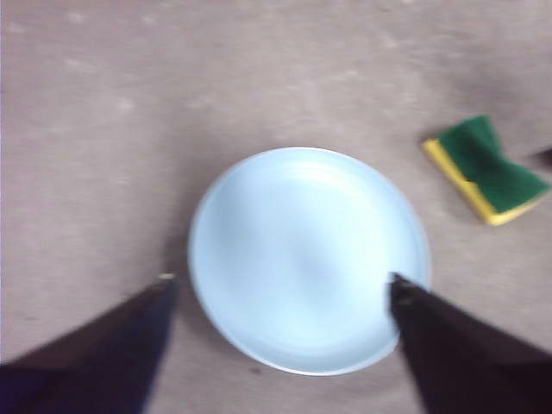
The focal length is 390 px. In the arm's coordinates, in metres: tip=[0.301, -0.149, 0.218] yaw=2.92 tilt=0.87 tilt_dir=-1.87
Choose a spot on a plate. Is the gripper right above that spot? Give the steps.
Plate: pixel (302, 232)
Spot straight below the gripper: (263, 363)
Offset right in the image ~ 0.036 m
Offset up in the image ~ 0.118 m
Image right, in the arm's axes = (cos(yaw), sin(yaw)) = (cos(2.92), sin(2.92)) = (-0.976, 0.220)
Image up, in the arm's axes = (-sin(yaw), cos(yaw)) = (-0.220, -0.976)
Move = offset right * image right + offset up * image up = 0.036 * (-0.976, 0.220) + 0.118 * (-0.220, -0.976) = (-0.061, -0.107) m
Goal = tip + move = (0.301, -0.149) + (-0.061, -0.107) = (0.240, -0.256) m
Distance to move = sqrt((-0.061)**2 + (-0.107)**2) = 0.123 m
Lined up (within 0.02 m)? 0.123 >= 0.02, so no
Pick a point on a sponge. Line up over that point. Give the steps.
Sponge: pixel (501, 189)
Spot straight below the gripper: (263, 363)
Offset right in the image ~ 0.227 m
Offset up in the image ~ 0.158 m
Image right, in the arm's axes = (cos(yaw), sin(yaw)) = (cos(2.92), sin(2.92)) = (-0.976, 0.220)
Image up, in the arm's axes = (-sin(yaw), cos(yaw)) = (-0.220, -0.976)
Move = offset right * image right + offset up * image up = 0.227 * (-0.976, 0.220) + 0.158 * (-0.220, -0.976) = (-0.256, -0.104) m
Goal = tip + move = (0.301, -0.149) + (-0.256, -0.104) = (0.045, -0.253) m
Distance to move = sqrt((-0.256)**2 + (-0.104)**2) = 0.276 m
Lined up already (within 0.02 m)? 0.276 >= 0.02, so no
